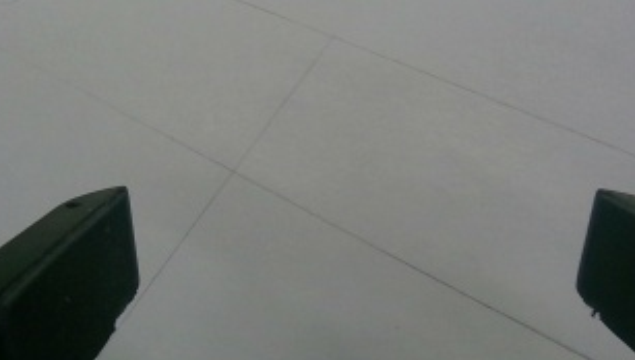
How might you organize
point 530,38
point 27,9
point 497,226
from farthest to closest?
point 27,9, point 530,38, point 497,226

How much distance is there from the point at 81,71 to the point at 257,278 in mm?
155

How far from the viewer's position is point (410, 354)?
0.171m

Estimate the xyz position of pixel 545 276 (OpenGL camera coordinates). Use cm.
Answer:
(9.1, -3.8, -18.0)

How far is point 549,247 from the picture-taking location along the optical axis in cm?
18.5

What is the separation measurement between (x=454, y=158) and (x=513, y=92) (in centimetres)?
4.9

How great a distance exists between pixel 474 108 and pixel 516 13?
0.223ft

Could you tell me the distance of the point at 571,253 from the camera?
183 mm

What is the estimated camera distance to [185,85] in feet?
0.770

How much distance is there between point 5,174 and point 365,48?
0.192 meters

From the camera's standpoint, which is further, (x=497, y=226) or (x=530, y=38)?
(x=530, y=38)

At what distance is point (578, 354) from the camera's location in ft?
0.546

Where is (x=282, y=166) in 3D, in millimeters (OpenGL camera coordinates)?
(-16, 6, -210)

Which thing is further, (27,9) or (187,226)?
(27,9)

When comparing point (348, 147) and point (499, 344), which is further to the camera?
point (348, 147)

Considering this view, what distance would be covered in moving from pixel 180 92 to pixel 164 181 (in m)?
0.051

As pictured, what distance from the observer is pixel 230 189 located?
207mm

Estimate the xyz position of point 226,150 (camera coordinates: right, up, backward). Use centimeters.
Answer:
(-4.4, 1.4, -21.6)

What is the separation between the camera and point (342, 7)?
0.251 m

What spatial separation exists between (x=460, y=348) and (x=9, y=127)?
0.789ft

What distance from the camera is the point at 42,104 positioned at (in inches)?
9.27

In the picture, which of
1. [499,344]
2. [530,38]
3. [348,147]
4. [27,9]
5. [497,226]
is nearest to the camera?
[499,344]

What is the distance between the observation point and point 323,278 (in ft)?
0.610
